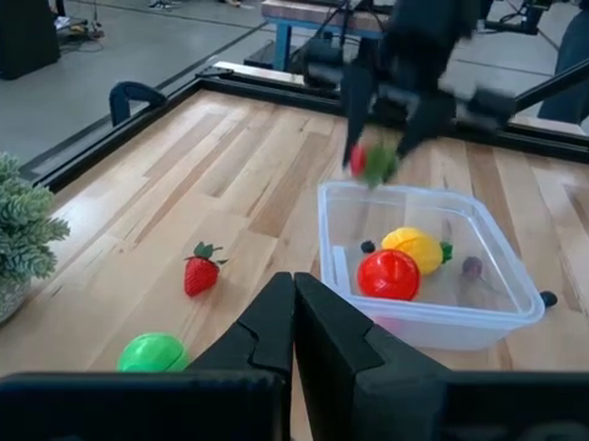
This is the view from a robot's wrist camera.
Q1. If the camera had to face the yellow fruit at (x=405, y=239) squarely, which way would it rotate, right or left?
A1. right

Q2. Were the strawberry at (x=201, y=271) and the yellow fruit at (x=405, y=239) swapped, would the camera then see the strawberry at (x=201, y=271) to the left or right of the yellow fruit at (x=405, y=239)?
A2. right

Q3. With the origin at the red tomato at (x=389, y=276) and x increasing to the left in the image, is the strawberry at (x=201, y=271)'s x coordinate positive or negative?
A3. positive

